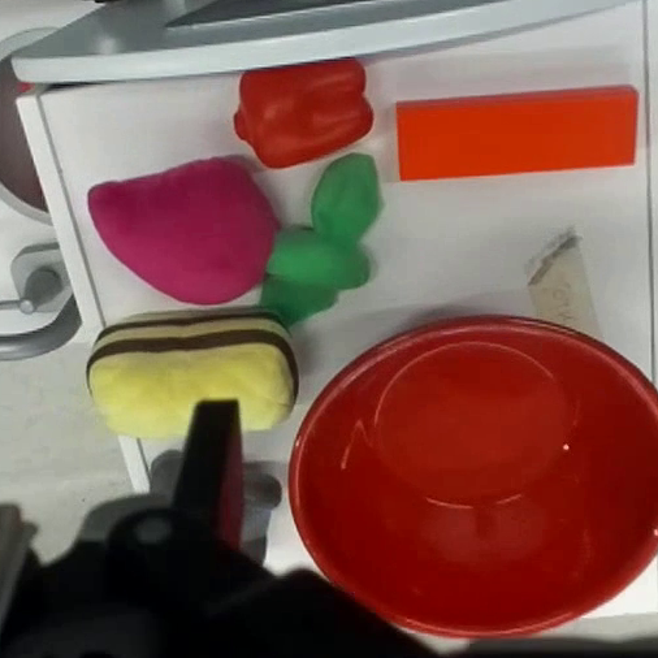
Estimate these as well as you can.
Q: For a vector drawn from the orange block at (545,131) to the red pepper at (302,115) in image coordinates, does its horizontal component point left or right?
A: left
Q: Suppose the red pepper at (302,115) gets packed so it sits right over the orange block at (545,131). In the photo, does the red pepper at (302,115) move left or right?
A: right
